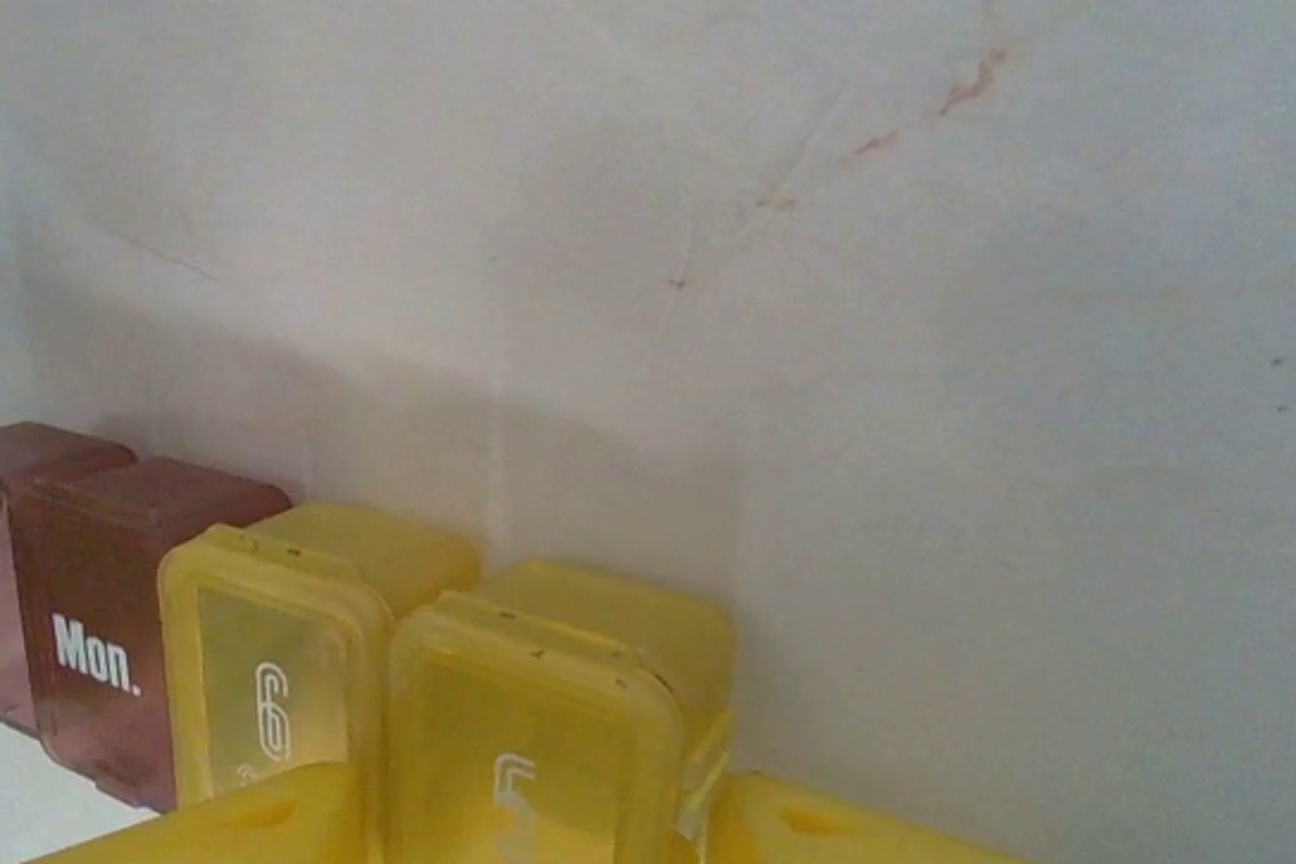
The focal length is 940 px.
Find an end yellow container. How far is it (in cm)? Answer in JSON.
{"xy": [558, 703], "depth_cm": 7.8}
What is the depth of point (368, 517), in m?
0.11
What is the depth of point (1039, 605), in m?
0.08
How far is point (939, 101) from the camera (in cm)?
8.2
